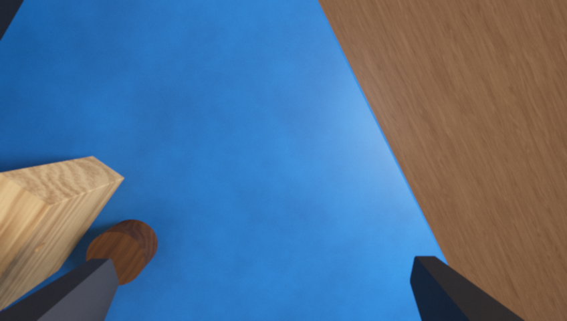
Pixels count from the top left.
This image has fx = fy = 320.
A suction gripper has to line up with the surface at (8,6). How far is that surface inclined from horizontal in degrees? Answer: 90
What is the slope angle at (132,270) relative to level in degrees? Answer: 0
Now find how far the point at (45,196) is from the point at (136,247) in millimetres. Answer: 73
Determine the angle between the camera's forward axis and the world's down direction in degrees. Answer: 7
